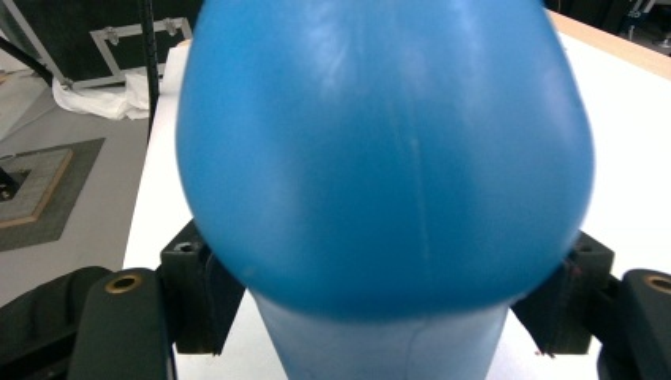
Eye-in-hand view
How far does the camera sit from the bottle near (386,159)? 0.040 m
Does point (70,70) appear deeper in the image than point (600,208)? Yes
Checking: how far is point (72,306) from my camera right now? 0.308 m
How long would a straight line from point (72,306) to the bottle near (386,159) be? 0.377 m
